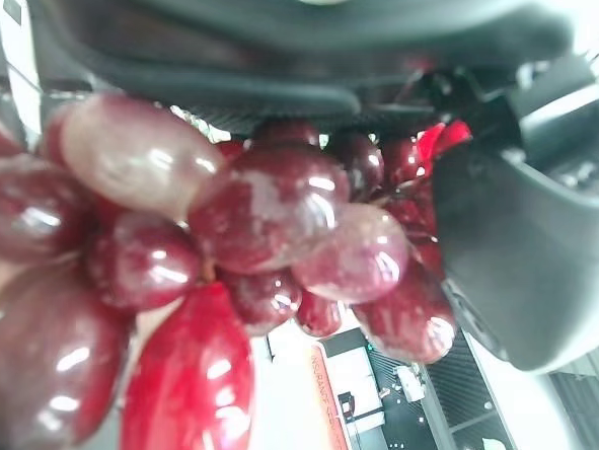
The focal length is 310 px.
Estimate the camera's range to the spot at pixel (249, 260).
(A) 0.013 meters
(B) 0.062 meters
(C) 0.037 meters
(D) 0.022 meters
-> (B)
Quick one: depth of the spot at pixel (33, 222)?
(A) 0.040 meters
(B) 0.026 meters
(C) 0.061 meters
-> (C)
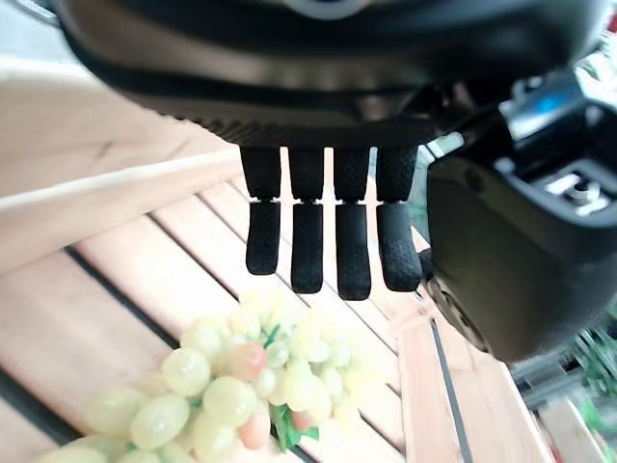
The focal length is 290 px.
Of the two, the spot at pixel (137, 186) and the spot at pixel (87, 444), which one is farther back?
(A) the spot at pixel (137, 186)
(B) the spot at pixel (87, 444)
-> (A)
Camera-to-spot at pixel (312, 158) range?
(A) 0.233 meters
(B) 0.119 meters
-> (B)
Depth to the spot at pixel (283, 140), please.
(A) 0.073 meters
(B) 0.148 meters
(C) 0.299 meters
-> (A)
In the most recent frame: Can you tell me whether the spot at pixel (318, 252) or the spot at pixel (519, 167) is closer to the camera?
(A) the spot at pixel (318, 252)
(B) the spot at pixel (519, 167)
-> (B)
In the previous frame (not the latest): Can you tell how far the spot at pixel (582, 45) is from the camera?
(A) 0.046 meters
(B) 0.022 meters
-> (A)
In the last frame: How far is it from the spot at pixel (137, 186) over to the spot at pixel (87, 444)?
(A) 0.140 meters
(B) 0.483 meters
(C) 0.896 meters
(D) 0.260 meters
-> (A)
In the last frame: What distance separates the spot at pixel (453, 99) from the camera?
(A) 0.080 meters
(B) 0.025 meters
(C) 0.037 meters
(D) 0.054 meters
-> (D)
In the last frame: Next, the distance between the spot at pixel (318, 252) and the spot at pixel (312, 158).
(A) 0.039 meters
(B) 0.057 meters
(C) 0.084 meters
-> (A)
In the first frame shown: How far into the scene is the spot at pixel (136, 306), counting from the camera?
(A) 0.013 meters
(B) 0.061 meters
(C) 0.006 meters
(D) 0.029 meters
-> (B)
